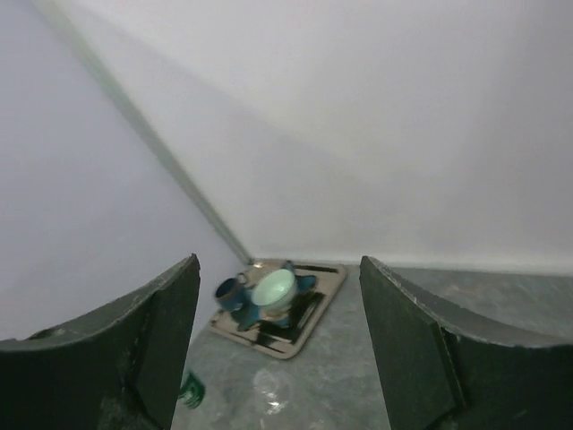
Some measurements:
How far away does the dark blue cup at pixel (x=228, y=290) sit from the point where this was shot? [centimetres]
Maybe 94.9 centimetres.

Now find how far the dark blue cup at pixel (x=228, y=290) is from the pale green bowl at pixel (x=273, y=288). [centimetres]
My estimate is 17.3 centimetres.

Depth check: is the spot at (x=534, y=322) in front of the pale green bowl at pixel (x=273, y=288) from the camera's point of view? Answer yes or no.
yes

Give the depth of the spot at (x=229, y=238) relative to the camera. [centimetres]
The camera is 110.5 centimetres from the spot at (x=229, y=238).

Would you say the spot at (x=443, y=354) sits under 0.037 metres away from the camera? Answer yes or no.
no

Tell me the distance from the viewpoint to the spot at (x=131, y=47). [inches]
I'd estimate 31.2 inches.

